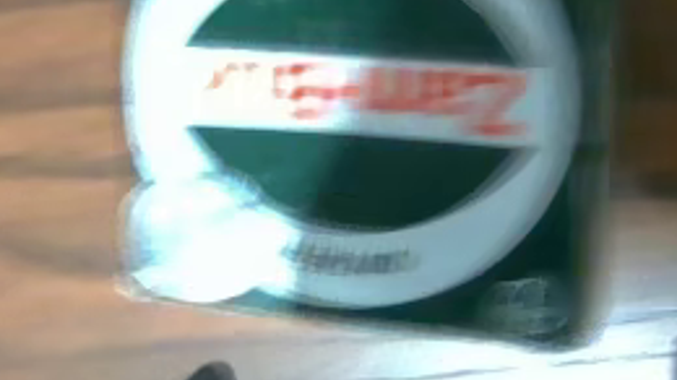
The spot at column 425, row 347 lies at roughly 13.6 cm from the camera.
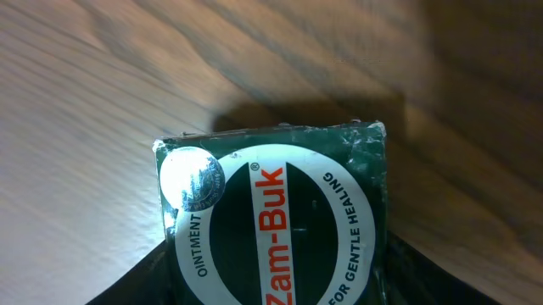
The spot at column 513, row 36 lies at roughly 8.5 cm from the camera.
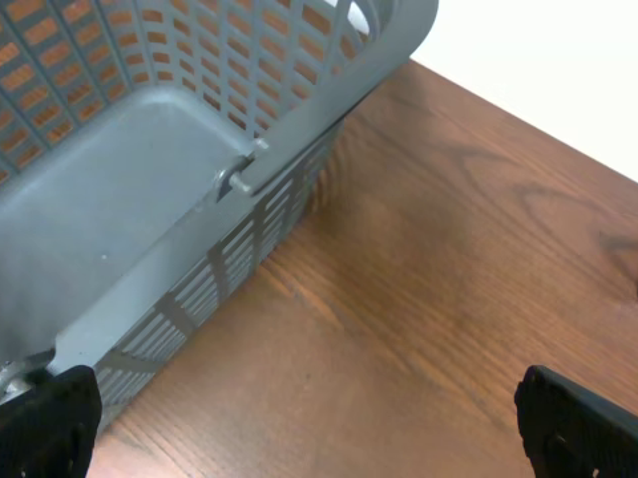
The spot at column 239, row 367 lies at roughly 40.0 cm from the camera.
